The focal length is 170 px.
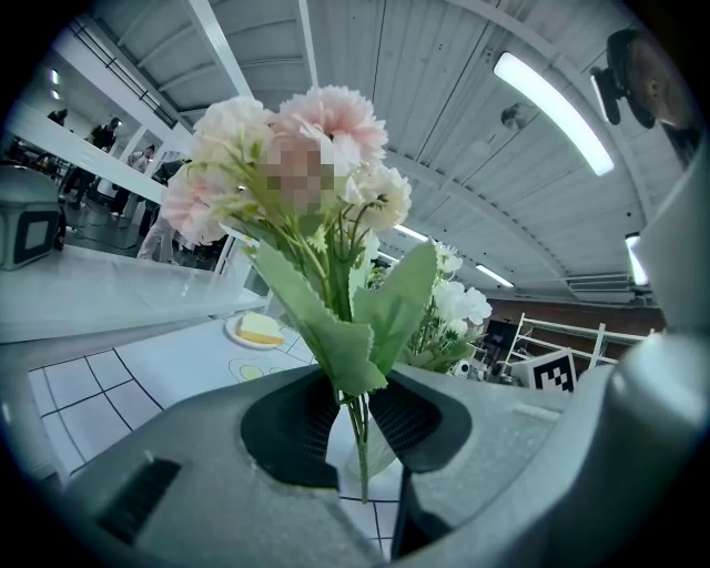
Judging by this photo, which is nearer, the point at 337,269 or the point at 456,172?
the point at 337,269

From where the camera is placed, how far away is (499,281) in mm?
3400

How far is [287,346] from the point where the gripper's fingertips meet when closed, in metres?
0.424

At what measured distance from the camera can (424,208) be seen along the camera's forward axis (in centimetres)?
288.2

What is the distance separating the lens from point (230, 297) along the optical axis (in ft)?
3.190

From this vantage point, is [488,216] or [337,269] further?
[488,216]

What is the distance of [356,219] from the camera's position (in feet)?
0.315

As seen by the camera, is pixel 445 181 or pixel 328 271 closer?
pixel 328 271

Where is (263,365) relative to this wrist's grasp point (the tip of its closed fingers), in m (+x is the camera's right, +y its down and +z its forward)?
(-0.212, 0.139, 0.211)

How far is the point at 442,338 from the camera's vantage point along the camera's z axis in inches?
7.52

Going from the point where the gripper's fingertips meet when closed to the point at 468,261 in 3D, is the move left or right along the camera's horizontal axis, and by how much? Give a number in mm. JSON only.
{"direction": "right", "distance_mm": 2765}

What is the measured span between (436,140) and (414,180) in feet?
2.612

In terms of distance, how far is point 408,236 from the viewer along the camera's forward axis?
352.1 centimetres

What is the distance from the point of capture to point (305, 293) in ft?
0.220

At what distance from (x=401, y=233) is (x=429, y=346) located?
3.598 meters

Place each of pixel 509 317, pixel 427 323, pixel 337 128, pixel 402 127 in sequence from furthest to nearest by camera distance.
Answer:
pixel 509 317 → pixel 402 127 → pixel 427 323 → pixel 337 128

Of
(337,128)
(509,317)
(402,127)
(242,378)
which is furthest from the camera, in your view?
(509,317)

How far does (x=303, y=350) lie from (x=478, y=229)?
344.2 cm

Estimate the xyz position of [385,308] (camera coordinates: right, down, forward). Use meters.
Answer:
(0.014, 0.013, 0.075)

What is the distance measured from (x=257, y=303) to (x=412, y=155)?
8.363ft

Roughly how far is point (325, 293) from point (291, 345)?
462mm

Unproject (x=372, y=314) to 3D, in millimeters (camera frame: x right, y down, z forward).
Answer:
(8, 16, 77)

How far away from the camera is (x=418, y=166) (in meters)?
1.971

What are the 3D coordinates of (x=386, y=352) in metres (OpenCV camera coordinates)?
(0.015, 0.036, 0.077)

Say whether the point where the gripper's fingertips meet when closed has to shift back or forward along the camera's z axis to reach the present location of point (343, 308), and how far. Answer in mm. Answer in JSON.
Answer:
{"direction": "back", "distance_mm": 19}

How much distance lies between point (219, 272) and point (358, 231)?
6.014 ft

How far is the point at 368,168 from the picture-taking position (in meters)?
0.097
